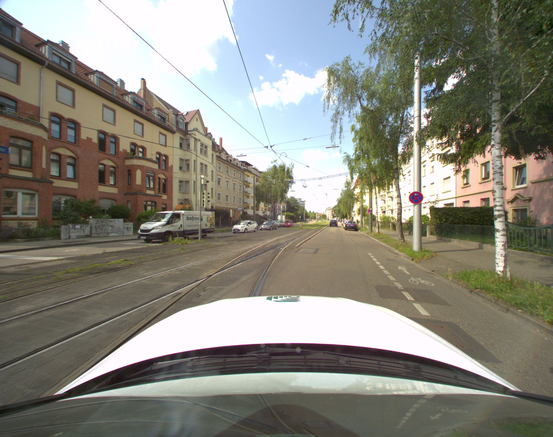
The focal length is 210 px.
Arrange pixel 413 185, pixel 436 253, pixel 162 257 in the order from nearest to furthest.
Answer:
1. pixel 162 257
2. pixel 436 253
3. pixel 413 185

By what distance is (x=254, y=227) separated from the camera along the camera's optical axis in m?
25.9

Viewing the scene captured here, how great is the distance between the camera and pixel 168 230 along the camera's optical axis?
14021 mm

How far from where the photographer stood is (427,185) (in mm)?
31061

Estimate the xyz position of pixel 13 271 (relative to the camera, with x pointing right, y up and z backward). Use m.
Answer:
(-7.53, -1.51, -5.85)

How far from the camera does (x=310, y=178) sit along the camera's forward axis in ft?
85.0

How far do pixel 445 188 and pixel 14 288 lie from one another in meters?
34.6

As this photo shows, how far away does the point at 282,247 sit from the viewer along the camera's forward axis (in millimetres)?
11167

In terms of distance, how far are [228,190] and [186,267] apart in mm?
42370

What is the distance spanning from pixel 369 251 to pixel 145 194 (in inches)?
994

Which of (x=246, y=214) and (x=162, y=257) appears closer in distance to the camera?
(x=162, y=257)

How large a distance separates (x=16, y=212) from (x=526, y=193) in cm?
3913

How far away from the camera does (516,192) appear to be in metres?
15.4

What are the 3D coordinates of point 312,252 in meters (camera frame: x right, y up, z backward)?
(1.46, -1.62, -9.55)

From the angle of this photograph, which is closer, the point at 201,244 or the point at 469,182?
the point at 201,244

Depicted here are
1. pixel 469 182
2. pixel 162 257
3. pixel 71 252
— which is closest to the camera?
pixel 162 257

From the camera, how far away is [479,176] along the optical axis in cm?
1949

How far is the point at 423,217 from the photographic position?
2751 centimetres

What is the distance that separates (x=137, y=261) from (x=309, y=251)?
23.2ft

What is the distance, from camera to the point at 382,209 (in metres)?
59.4

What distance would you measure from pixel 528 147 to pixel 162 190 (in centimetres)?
3512

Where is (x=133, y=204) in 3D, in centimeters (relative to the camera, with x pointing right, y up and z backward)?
(-1692, 150, -2382)
